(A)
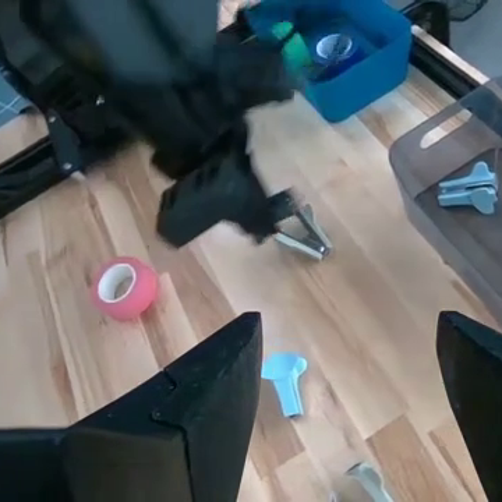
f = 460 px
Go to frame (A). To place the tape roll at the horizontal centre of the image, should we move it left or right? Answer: Right
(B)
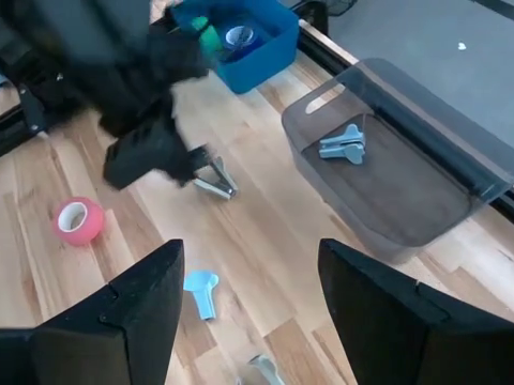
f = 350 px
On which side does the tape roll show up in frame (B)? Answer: Left
